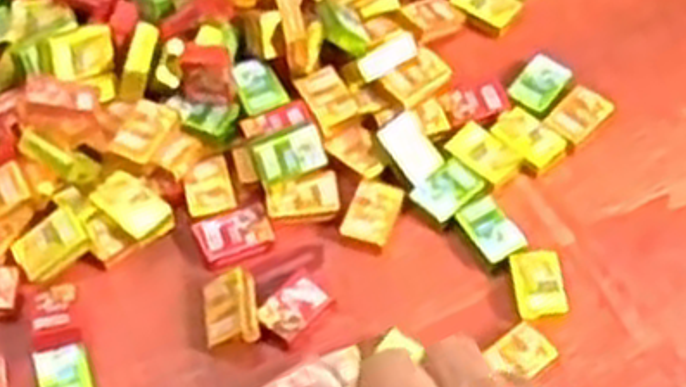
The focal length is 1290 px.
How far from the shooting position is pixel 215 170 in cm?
47.3

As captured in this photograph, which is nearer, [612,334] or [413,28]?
[612,334]

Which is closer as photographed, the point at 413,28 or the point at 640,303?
the point at 640,303

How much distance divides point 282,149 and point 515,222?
3.47 inches

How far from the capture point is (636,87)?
0.501 metres

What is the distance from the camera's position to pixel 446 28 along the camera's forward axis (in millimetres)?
512

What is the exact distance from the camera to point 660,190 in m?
0.475

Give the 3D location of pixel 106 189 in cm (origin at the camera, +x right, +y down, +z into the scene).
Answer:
(-8.3, -0.2, 46.2)

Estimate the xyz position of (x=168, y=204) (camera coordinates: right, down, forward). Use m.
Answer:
(-0.060, 0.004, 0.452)

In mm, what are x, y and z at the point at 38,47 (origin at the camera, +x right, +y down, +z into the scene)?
(-108, -52, 467)

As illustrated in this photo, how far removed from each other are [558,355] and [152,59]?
181 millimetres

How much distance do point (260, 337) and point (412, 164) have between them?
0.285ft

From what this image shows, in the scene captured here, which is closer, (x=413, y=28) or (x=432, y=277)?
(x=432, y=277)

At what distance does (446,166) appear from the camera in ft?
1.553

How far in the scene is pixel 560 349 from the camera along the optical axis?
0.438 meters

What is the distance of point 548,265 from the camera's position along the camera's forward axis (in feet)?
1.470

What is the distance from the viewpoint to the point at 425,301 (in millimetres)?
449

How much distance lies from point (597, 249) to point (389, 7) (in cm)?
13.4

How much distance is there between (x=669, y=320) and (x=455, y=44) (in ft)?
0.465

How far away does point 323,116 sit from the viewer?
0.477 m

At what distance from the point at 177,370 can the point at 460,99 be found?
5.87 inches
